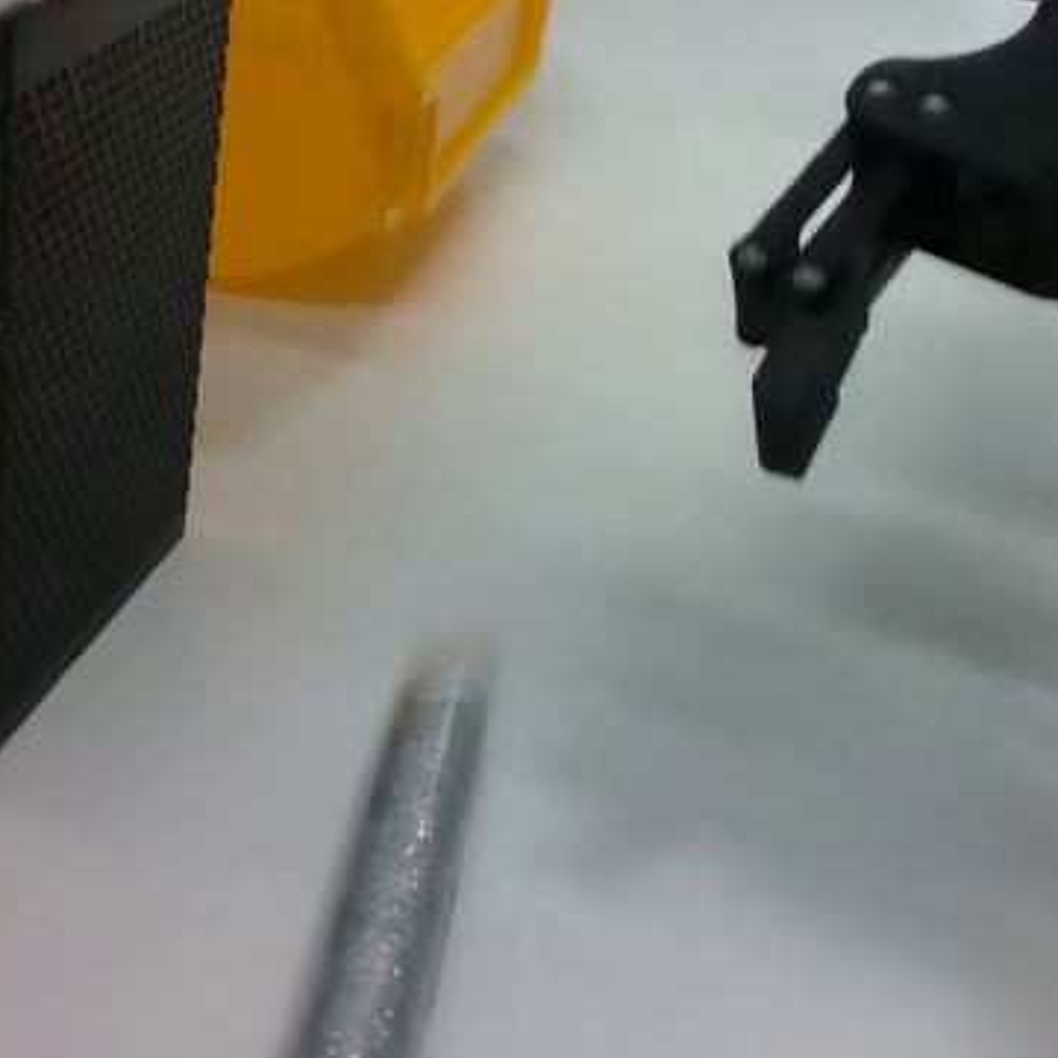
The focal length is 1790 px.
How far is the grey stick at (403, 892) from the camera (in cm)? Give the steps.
True size ≈ 1.5 cm
Endpoints: (342, 875), (453, 906)
Apparent size = √((453 − 342)² + (906 − 875)²) = 115 px
Distance from the camera = focal length × true size ÷ apparent size = 1790 × 1.5 ÷ 115 = 23.3 cm
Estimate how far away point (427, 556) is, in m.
0.322
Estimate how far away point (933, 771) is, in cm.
29.3
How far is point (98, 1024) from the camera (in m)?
0.222
